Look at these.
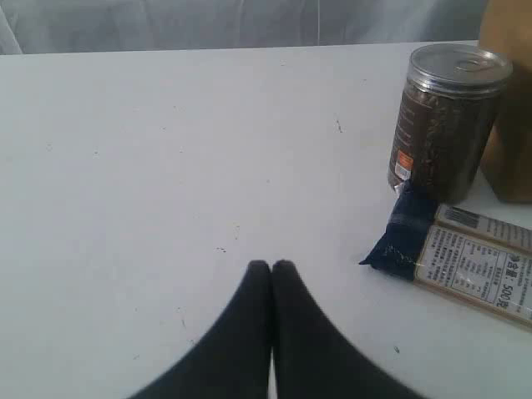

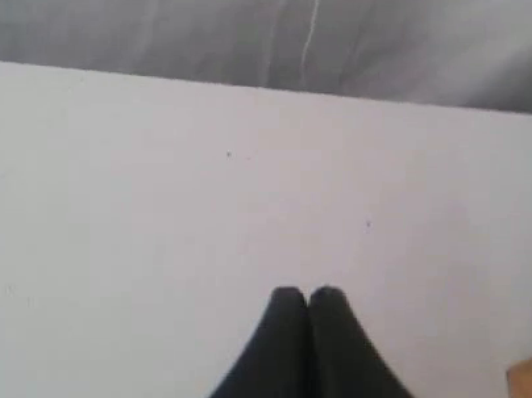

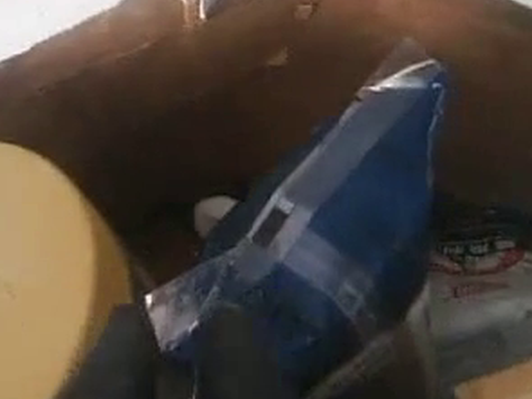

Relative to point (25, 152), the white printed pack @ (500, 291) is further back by 104 millimetres.
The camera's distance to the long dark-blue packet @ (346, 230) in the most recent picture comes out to 210 millimetres.
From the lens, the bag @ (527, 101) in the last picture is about 305 millimetres away.
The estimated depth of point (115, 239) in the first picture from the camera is 345 millimetres.
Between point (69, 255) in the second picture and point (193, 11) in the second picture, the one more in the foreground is point (69, 255) in the second picture.
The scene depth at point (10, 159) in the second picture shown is 509 millimetres.
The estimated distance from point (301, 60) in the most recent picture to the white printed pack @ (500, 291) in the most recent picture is 99 millimetres.
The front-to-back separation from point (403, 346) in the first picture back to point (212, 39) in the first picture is 466 millimetres.
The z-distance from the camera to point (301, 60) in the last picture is 306 millimetres.
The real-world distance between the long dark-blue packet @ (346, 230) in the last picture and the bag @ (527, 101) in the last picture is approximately 123 millimetres.
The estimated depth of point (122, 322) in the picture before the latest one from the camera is 457 millimetres.
